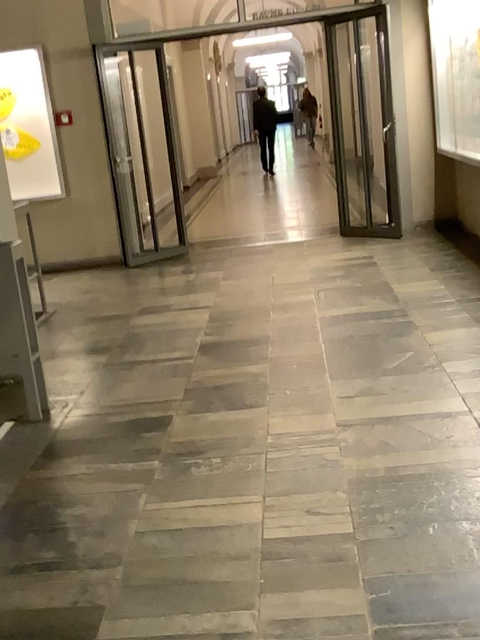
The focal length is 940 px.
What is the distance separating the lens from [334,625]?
254 centimetres

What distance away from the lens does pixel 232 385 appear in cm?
484

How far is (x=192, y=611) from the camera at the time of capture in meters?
2.70

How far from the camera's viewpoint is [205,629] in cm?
259

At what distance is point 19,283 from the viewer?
4665 millimetres

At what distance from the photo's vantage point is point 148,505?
3.51 meters

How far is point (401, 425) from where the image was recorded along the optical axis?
4011mm

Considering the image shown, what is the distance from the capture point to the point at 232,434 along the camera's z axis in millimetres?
4167

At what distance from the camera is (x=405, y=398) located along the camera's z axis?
4.34 meters
